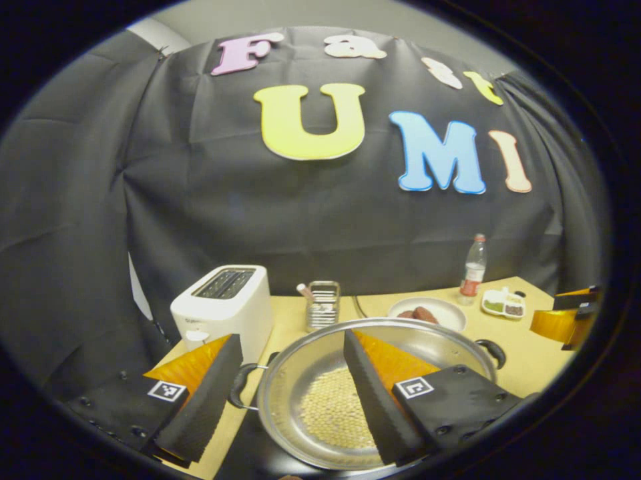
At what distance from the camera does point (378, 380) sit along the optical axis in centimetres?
7.8

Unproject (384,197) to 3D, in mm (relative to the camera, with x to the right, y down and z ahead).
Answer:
(196, -142, 610)

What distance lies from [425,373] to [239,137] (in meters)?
0.68

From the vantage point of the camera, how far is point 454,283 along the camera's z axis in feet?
2.29

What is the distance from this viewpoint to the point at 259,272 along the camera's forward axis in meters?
0.44

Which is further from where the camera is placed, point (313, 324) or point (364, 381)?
point (313, 324)

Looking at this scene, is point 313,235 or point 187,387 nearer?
point 187,387

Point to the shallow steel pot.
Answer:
(332, 405)

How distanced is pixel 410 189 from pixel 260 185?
1.485 feet

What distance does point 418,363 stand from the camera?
90 millimetres

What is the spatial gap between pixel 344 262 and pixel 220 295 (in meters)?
0.41

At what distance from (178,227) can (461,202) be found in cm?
96.0

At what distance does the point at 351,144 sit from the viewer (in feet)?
1.86

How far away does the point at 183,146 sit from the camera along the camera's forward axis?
51.1cm

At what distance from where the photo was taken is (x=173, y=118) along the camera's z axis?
487 mm

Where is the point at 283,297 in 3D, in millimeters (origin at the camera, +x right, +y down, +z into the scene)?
(-115, 209, 656)

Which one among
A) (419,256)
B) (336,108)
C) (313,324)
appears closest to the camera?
(313,324)

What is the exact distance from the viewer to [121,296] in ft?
1.37
